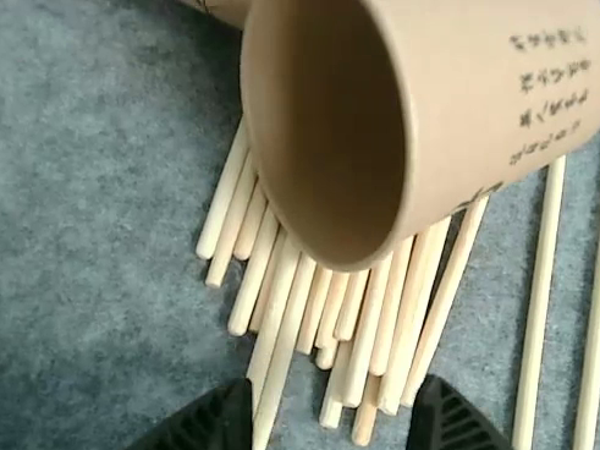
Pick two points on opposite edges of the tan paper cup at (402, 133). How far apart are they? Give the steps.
Real span ≈ 10.3 cm
Opposite edges: (249, 133), (593, 133)
Span in the image = 593 - 249 = 344 px
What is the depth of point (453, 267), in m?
0.187
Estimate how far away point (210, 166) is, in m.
0.183
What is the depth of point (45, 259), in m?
0.161
